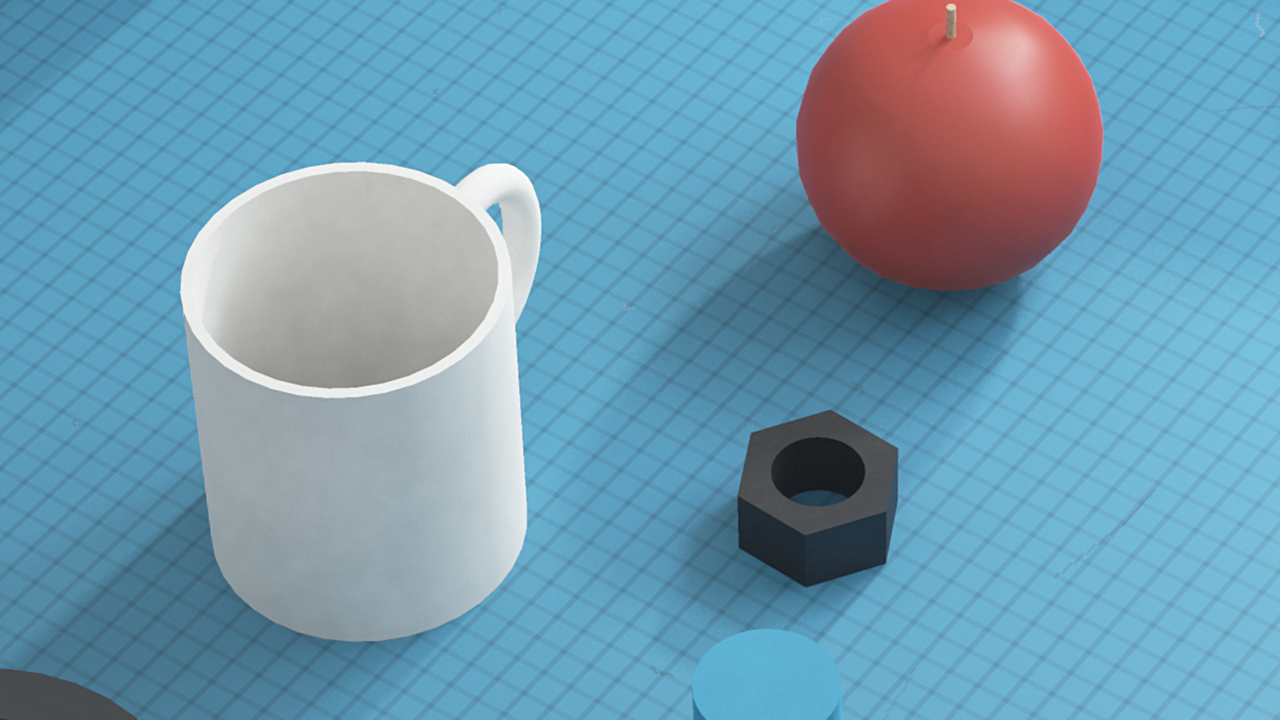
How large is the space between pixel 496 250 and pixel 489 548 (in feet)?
0.267

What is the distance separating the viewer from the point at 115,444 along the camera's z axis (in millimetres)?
1472

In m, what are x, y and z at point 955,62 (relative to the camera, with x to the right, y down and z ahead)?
(0.082, -0.078, 1.455)

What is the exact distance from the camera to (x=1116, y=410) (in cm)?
147.0

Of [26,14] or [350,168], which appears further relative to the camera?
[26,14]

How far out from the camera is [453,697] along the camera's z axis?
140.7 centimetres

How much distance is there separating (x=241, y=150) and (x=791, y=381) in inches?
6.98

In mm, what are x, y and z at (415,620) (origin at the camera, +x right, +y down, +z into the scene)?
(-57, 66, 1419)

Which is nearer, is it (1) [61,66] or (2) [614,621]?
(2) [614,621]

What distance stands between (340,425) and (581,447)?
0.387 feet

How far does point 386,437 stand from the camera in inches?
53.87

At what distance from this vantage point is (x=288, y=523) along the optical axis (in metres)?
1.394

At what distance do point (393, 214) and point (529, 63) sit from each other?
159 mm

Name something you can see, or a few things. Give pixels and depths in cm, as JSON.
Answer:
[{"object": "mug", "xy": [373, 463], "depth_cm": 137.4}]

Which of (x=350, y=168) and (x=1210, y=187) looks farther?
(x=1210, y=187)

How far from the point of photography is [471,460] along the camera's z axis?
4.565 ft

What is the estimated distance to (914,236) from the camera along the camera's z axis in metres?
1.459

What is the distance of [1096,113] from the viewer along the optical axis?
1.476 m
